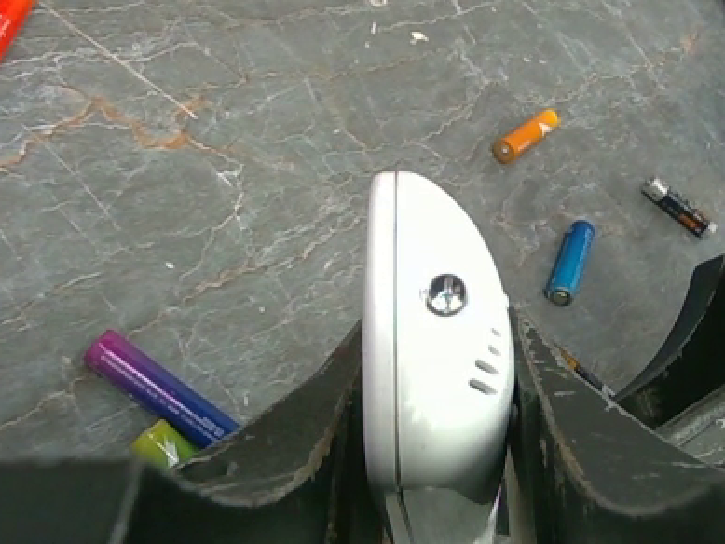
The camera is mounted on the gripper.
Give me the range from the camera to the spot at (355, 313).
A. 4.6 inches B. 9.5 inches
B. 9.5 inches
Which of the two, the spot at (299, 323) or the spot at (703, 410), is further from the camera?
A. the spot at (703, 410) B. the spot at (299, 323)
B. the spot at (299, 323)
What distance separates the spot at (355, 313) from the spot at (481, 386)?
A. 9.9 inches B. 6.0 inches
B. 6.0 inches
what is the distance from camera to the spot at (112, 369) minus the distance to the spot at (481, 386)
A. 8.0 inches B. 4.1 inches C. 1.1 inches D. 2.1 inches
B. 4.1 inches
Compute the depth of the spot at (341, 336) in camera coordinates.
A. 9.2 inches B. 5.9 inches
A. 9.2 inches
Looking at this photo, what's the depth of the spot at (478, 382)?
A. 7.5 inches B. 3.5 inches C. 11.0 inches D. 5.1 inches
B. 3.5 inches
